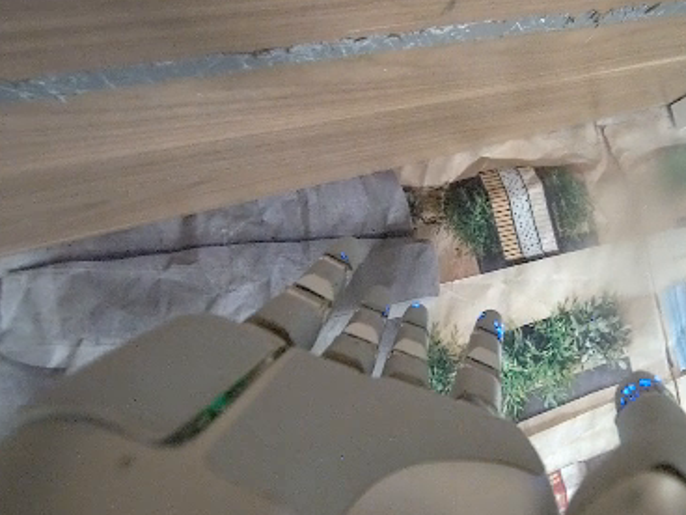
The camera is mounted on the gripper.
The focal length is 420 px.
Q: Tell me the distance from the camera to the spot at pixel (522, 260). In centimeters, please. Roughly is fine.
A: 52 cm
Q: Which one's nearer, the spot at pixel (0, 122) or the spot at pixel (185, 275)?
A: the spot at pixel (0, 122)
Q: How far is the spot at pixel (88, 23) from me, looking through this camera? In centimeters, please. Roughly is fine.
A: 21 cm
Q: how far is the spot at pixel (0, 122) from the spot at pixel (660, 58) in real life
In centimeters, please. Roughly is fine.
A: 55 cm
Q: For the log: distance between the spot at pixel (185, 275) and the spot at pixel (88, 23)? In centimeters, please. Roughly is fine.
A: 31 cm
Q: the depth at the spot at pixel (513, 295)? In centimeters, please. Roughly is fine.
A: 51 cm
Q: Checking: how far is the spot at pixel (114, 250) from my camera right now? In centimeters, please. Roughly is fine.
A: 49 cm
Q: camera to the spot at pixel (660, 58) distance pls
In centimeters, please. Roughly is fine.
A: 40 cm
